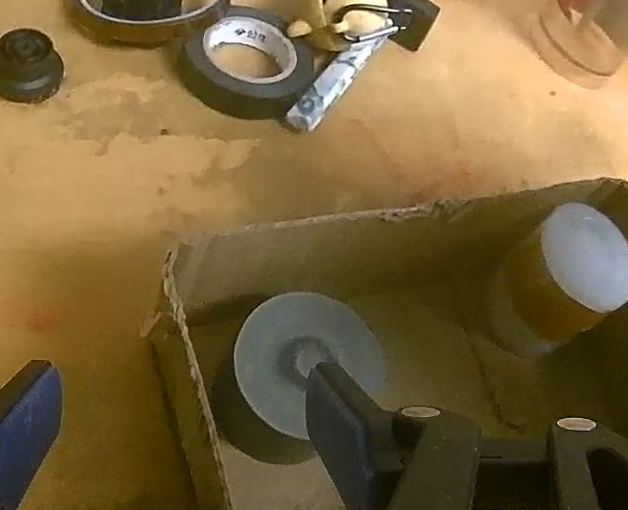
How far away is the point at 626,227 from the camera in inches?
13.08

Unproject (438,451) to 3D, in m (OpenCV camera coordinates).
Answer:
(0.018, 0.027, 0.094)

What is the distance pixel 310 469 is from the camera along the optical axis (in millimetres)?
284

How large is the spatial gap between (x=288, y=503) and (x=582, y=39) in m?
0.38

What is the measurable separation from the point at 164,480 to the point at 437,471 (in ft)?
0.66

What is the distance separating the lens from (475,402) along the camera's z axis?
0.33 m

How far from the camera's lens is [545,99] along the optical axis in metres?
0.47

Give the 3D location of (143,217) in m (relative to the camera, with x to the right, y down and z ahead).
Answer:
(-0.079, -0.017, 0.324)

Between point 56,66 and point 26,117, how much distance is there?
0.100 ft

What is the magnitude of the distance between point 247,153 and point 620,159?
0.28 m

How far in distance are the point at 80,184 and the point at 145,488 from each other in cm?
14.6

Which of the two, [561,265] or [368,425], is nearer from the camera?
[368,425]

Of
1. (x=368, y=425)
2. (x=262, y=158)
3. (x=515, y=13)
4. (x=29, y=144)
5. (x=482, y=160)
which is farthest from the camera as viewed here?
(x=515, y=13)

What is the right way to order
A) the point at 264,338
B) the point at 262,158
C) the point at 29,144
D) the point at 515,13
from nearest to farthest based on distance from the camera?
1. the point at 264,338
2. the point at 29,144
3. the point at 262,158
4. the point at 515,13

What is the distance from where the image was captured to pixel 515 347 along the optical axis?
341mm

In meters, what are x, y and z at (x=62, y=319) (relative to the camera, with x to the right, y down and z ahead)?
(-0.105, 0.028, 0.286)

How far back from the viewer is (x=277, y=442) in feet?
0.84

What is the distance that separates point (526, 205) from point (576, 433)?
0.23m

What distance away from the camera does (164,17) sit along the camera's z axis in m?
0.36

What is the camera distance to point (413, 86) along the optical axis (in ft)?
1.42

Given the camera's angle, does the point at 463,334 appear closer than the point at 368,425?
No

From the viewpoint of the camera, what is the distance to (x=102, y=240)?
311 mm

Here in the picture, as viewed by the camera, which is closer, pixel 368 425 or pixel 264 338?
pixel 368 425
